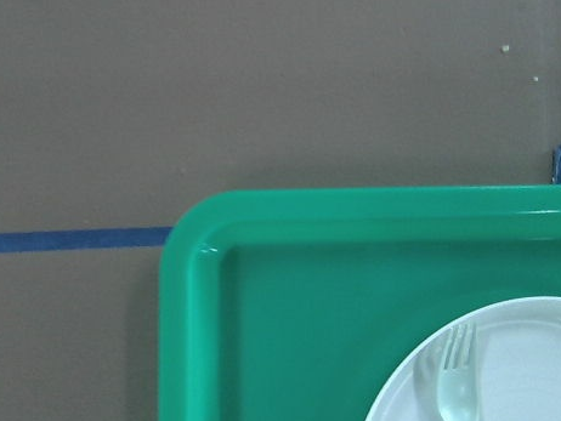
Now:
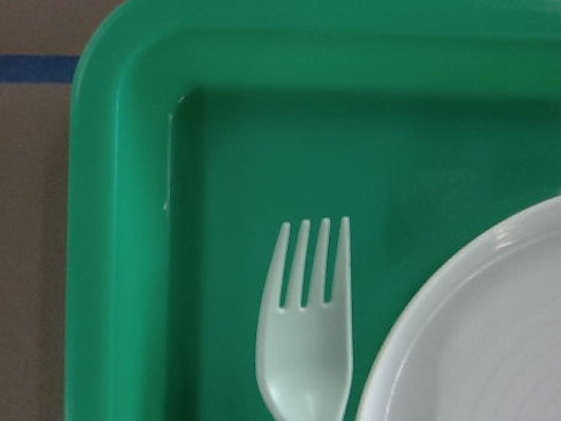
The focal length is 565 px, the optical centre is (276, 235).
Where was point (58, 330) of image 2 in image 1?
[143, 419]
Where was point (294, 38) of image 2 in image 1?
[301, 223]
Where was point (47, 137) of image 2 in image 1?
[130, 284]
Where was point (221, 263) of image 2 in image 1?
[255, 364]
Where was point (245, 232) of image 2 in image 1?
[270, 341]
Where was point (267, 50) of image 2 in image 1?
[283, 228]
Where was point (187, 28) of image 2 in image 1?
[235, 222]
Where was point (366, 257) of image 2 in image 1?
[352, 353]
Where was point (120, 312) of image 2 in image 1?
[197, 407]
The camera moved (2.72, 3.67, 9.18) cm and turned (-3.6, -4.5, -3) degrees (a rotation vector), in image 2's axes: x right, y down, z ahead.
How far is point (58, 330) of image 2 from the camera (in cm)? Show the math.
Match in image 1: (143, 419)
Lens distortion: small
Without the rotation = (143, 419) rotated by (3.6, 4.5, 3) degrees = (183, 372)
Disparity in x = 183 - 58 = 125 px
Pixels from centre = 183 - 276 = -93 px
Depth = (focal length * move right - pixels from centre * move ahead) / disparity = (565 * 2.72 - (-93) * 9.18) / 125 = (1536.8 - (-853.74)) / 125 = 2390.54 / 125 = 19.1 cm
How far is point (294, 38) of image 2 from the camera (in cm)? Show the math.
Match in image 1: (301, 223)
Lens distortion: small
Without the rotation = (301, 223) rotated by (3.6, 4.5, 3) degrees = (347, 190)
Disparity in y = 190 - 38 = 152 px
Pixels from centre = 190 - 235 = -45 px
Depth = (focal length * move down - pixels from centre * move ahead) / disparity = (565 * 3.67 - (-45) * 9.18) / 152 = (2073.55 - (-413.1)) / 152 = 2486.65 / 152 = 16.4 cm
